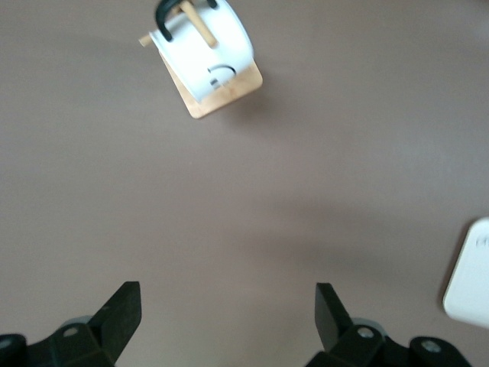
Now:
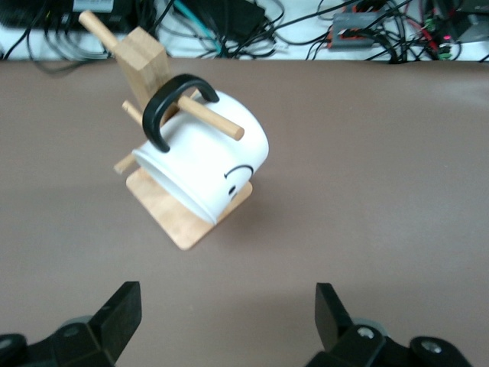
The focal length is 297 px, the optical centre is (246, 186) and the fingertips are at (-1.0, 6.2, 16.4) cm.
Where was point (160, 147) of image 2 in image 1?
[165, 36]
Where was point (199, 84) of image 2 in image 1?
out of view
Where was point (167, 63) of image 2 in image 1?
out of view
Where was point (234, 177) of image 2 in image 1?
[216, 73]
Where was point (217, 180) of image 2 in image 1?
[202, 72]
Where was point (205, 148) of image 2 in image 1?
[198, 45]
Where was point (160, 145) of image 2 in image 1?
[165, 35]
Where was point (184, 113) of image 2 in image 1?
[185, 14]
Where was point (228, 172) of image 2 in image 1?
[211, 68]
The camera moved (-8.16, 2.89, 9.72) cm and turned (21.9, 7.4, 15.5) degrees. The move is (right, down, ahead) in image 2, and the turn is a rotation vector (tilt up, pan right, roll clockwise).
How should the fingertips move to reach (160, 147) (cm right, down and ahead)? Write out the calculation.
Same point in image 1: (165, 36)
Lens distortion: small
With the camera's turn undone = (165, 36) rotated by (-21.9, -7.4, -15.5) degrees = (111, 185)
Disparity in x = 111 - 160 = -49 px
Pixels from centre = 111 - 246 = -135 px
Depth = (focal length · move right - pixels from centre · move ahead) / disparity = (297 · (-8.16) - (-135) · 9.72) / (-49) = (-2423.52 - (-1312.2)) / (-49) = -1111.32 / (-49) = 22.7 cm
Right of the camera = (x - centre x) · depth / focal length = (160 - 246) · 22.7 / 297 = -6.6 cm
Down from the camera = (y - centre y) · depth / focal length = (147 - 186) · 22.7 / 297 = -3.0 cm
Offset = (right, down, depth) - fingertips = (-6.6, -3.0, 22.7) - (-1.0, 6.2, 16.4) = (-5.6, -9.2, 6.3) cm
Would closing now pinch that exact spot? no
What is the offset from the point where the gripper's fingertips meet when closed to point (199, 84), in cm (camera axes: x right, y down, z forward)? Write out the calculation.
Same point in image 1: out of view, so can't triangulate
Depth ≈ 22.4 cm
Right of the camera = (x - centre x) · depth / focal length = (199 - 246) · 22.4 / 297 = -3.5 cm
Down from the camera = (y - centre y) · depth / focal length = (84 - 186) · 22.4 / 297 = -7.7 cm
Offset = (right, down, depth) - fingertips = (-3.5, -7.7, 22.4) - (-1.0, 6.2, 16.4) = (-2.5, -13.9, 6.0) cm
Would closing now pinch that exact spot? no
